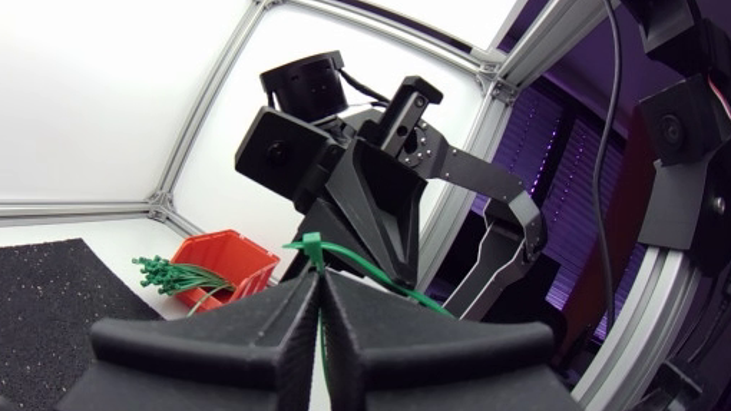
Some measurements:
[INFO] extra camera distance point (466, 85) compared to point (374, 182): 0.620 m
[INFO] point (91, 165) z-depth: 0.539 m
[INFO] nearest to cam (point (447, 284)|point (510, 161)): Point (447, 284)
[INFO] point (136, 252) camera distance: 0.584 m
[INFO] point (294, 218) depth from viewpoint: 0.830 m
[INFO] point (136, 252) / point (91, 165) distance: 0.234 m
